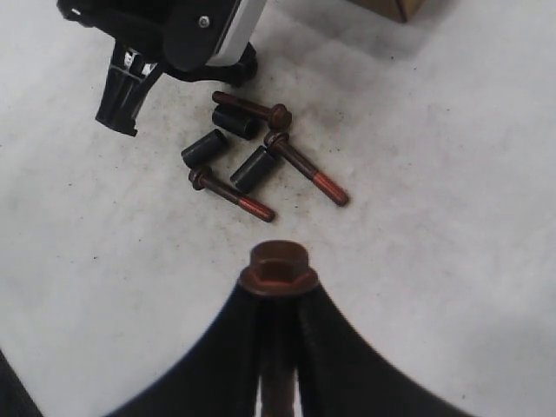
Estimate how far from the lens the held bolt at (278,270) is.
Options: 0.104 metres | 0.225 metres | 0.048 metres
0.104 metres
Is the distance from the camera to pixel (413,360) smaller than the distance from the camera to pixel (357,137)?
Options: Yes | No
Yes
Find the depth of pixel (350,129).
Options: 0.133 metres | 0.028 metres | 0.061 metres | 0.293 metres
0.293 metres
